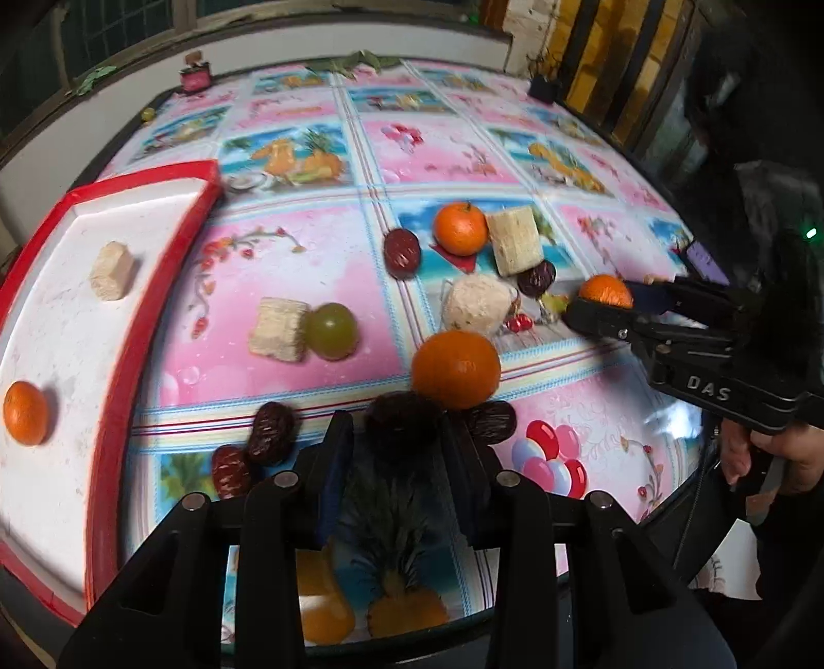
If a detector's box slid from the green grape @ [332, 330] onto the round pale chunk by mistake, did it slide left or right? right
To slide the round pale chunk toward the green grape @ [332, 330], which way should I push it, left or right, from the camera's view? left
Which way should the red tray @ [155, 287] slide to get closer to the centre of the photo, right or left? right
